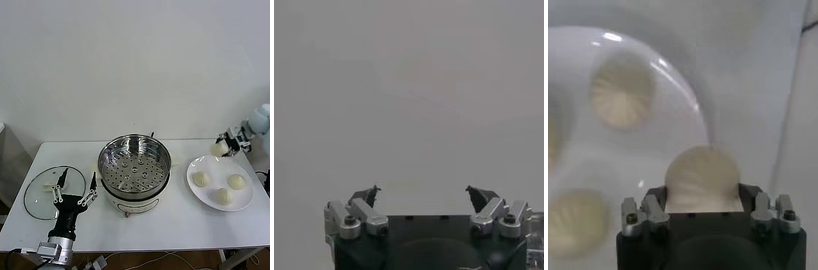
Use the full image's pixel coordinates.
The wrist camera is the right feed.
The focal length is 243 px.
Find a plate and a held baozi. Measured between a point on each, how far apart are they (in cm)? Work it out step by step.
Plate: pixel (557, 67), depth ≈ 29.1 cm
Held baozi: pixel (702, 176), depth ≈ 24.2 cm
Difference in the image plane ≈ 21.5 cm
Depth difference = 29.1 - 24.2 = 4.9 cm
Total distance = sqrt(difference in the image plane^2 + depth difference^2) = sqrt(21.5^2 + 4.9^2) = 22.1 cm
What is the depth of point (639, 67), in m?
0.33
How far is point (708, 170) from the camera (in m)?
0.24
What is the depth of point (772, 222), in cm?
16.1
